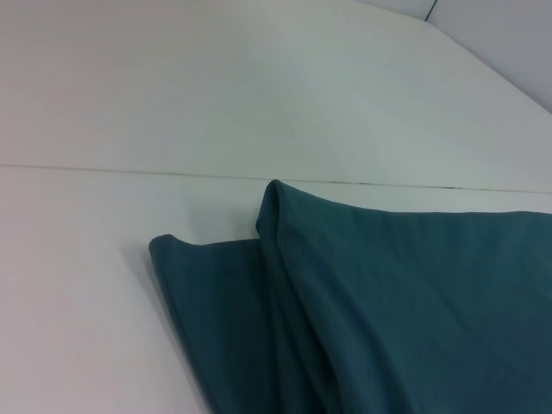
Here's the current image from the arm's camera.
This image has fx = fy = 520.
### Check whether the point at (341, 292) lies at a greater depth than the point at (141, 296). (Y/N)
Y

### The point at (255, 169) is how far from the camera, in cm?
roughly 40.6 centimeters

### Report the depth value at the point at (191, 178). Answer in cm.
roughly 36.6 centimeters

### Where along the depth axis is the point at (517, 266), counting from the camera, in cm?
roughly 43.6 centimeters

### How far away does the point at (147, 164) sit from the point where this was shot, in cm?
roughly 36.1 centimeters

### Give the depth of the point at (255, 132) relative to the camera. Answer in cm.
roughly 45.4 centimeters

